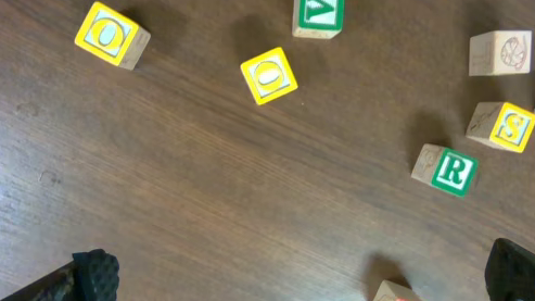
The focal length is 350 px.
- From the wrist camera's view, toward which side should the block seen at (111, 37) be moved to get in line with the gripper? Return JSON.
- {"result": "right"}
- so is the small green-faced cube seen at (444, 168) more than 10cm from the fingertips in a straight line or what? Return JSON.
- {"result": true}
- Is the yellow cube seen at (267, 72) placed to the right of the hand? Return JSON.
- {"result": false}
- As seen in the frame, should the yellow cube seen at (267, 72) be carried up or down to reach the small green-faced cube seen at (444, 168)? Return JSON.
- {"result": "down"}
- In this photo, would you say the small green-faced cube seen at (444, 168) is down or up from the block seen at (111, 37)? Return JSON.
- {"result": "down"}
